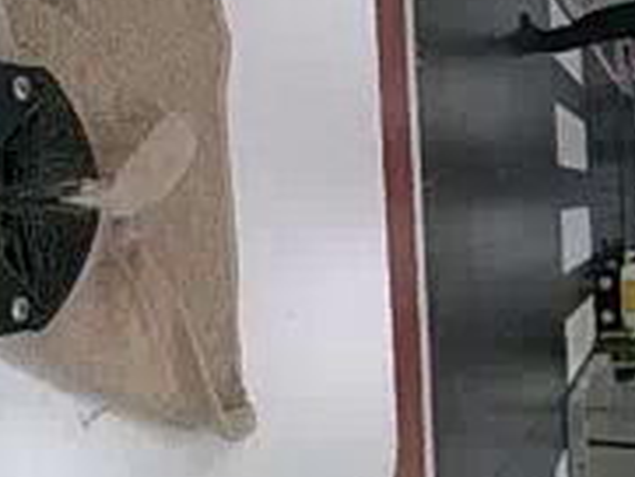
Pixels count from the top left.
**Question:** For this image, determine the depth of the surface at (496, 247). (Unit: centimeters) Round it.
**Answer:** 439 cm

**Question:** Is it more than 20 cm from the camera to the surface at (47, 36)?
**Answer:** yes

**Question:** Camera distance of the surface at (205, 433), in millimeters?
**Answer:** 374 mm

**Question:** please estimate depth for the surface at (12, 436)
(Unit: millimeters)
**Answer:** 275 mm

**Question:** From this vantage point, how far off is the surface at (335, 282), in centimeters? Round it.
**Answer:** 51 cm

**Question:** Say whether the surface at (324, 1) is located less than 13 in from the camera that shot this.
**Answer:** no

